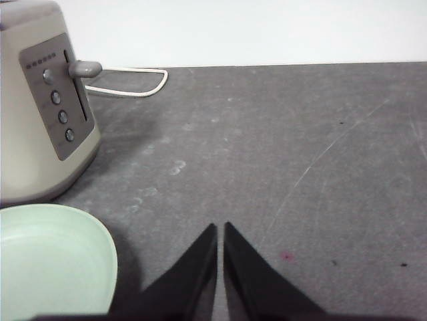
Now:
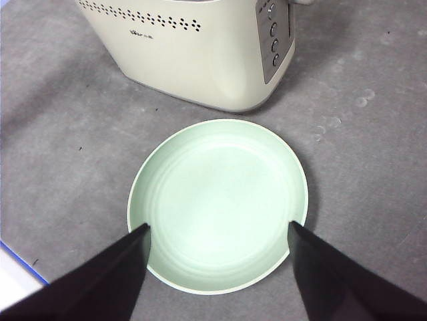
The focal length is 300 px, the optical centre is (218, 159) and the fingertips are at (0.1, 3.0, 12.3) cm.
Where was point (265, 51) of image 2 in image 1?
[48, 118]
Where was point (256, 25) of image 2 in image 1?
[26, 82]
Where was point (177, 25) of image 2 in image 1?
out of view
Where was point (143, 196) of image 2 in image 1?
out of view
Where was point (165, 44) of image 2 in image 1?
out of view
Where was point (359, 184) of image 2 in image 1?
[184, 241]
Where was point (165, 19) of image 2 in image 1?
out of view
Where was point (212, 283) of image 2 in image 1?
out of view
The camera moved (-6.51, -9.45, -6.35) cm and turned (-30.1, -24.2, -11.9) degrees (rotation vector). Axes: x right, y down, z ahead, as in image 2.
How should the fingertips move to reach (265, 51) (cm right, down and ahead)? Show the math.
Match in image 1: (48, 118)
Lens distortion: small
Without the rotation = (48, 118) rotated by (30.1, 24.2, 11.9) degrees = (200, -82)
Shift in y = -82 − 51 = -133 px
Pixels from centre = -82 − 159 = -241 px
Depth = (focal length × move down − pixels from centre × move ahead) ÷ shift = (300 × (-9.45) − (-241) × (-6.35)) ÷ (-133) = (-2835 − 1530.35) ÷ (-133) = -4365.35 ÷ (-133) = 32.8 cm
Right of the camera = (x − centre x) × depth ÷ focal length = (265 − 218) × 32.8 ÷ 300 = 5.1 cm
Down from the camera = (y − centre y) × depth ÷ focal length = (51 − 159) × 32.8 ÷ 300 = -11.8 cm
Offset = (right, down, depth) − fingertips = (5.1, -11.8, 32.8) − (0.1, 3.0, 12.3) = (5.0, -14.8, 20.5) cm
Between the fingers? no
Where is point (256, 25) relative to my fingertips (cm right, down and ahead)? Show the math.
Match in image 1: (26, 82)
Lens distortion: small
Without the rotation = (26, 82) rotated by (30.1, 24.2, 11.9) degrees = (180, -136)
Shift in y = -136 − 25 = -161 px
Pixels from centre = -136 − 159 = -295 px
Depth = (focal length × move down − pixels from centre × move ahead) ÷ shift = (300 × (-9.45) − (-295) × (-6.35)) ÷ (-161) = (-2835 − 1873.25) ÷ (-161) = -4708.25 ÷ (-161) = 29.2 cm
Right of the camera = (x − centre x) × depth ÷ focal length = (256 − 218) × 29.2 ÷ 300 = 3.7 cm
Down from the camera = (y − centre y) × depth ÷ focal length = (25 − 159) × 29.2 ÷ 300 = -13.0 cm
Offset = (right, down, depth) − fingertips = (3.7, -13.0, 29.2) − (0.1, 3.0, 12.3) = (3.6, -16.0, 16.9) cm
Between the fingers? no
